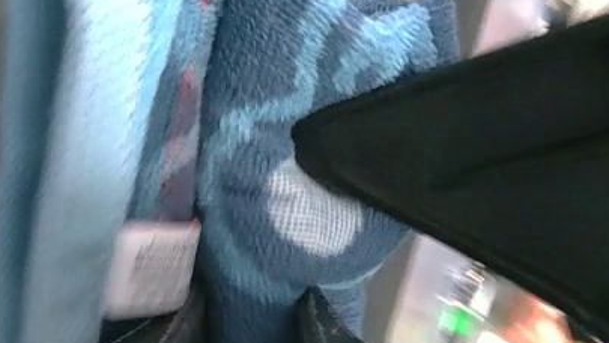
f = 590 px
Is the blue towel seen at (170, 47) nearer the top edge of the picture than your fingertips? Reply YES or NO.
YES.
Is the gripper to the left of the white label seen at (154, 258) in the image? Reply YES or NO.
NO
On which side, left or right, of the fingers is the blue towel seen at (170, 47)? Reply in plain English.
The side of the gripper that the blue towel seen at (170, 47) is on is the left.
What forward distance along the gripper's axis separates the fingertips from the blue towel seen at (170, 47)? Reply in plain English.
The along-axis distance from the fingertips to the blue towel seen at (170, 47) works out to 7 mm.
